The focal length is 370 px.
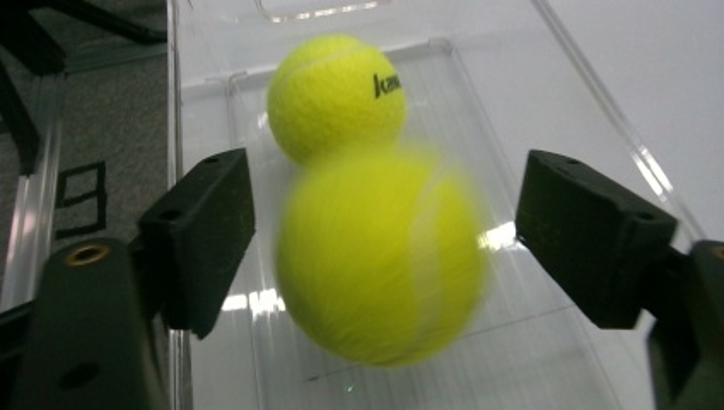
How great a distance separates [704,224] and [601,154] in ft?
0.197

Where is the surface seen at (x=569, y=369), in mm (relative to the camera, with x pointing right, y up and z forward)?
(91, -72, 162)

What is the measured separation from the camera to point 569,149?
0.688 ft

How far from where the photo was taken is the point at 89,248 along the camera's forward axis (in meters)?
0.073

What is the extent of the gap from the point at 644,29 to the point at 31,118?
4.481 feet

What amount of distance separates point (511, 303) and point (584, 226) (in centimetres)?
10.3

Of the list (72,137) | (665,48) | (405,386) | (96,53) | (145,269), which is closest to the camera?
(145,269)

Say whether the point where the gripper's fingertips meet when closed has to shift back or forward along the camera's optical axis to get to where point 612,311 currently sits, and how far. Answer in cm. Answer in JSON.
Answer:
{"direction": "back", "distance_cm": 3.2}

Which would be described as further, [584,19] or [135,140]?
[135,140]

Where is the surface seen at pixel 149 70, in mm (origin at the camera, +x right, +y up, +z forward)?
(-650, 411, 1126)

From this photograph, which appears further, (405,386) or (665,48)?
(665,48)

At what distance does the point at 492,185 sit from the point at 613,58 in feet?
0.443

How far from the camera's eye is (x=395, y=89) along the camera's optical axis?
16.5 centimetres

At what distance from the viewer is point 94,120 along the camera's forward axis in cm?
104.6

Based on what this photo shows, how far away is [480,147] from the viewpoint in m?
0.209

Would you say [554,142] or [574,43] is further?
[574,43]

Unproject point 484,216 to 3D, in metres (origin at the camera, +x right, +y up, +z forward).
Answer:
(0.063, -0.006, 0.191)

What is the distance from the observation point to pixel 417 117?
0.219 meters

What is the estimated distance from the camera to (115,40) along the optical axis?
1172mm

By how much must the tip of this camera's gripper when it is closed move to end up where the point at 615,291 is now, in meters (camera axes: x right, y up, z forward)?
(0.046, -0.022, -0.034)

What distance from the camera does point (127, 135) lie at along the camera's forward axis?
102.4 centimetres

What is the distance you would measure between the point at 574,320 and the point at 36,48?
1.425 meters

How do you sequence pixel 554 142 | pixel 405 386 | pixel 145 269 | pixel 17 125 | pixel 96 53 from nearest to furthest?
pixel 145 269, pixel 405 386, pixel 554 142, pixel 17 125, pixel 96 53

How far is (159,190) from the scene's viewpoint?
952 millimetres

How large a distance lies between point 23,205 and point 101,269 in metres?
1.154

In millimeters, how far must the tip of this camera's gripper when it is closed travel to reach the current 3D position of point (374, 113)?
62

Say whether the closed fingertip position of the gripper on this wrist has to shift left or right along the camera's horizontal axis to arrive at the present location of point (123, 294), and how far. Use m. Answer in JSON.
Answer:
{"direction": "left", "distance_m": 0.044}
